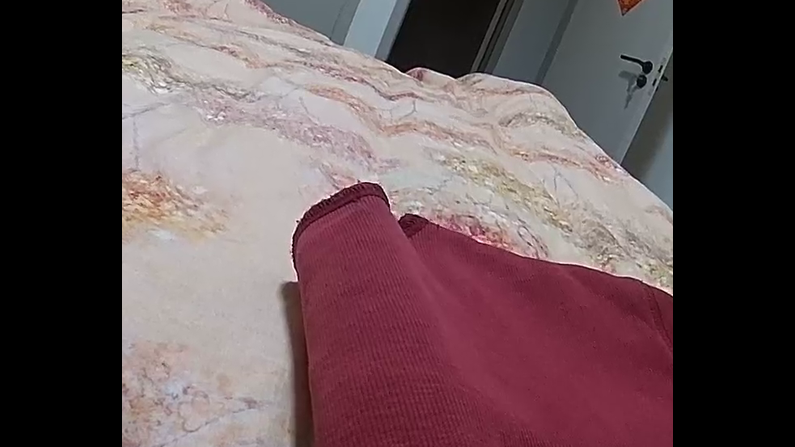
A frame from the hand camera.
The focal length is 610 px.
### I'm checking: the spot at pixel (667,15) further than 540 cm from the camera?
no

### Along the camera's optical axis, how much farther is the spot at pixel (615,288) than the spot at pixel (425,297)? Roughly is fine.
approximately 8 cm

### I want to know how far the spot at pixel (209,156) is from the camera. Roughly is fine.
approximately 37 cm

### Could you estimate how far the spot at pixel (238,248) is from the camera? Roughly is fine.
approximately 27 cm

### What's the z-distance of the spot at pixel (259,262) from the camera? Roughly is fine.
approximately 26 cm

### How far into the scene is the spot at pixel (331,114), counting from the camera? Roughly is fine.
approximately 62 cm

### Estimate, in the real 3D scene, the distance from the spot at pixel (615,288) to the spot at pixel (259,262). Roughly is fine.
approximately 16 cm

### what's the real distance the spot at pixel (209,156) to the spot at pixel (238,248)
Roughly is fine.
approximately 13 cm

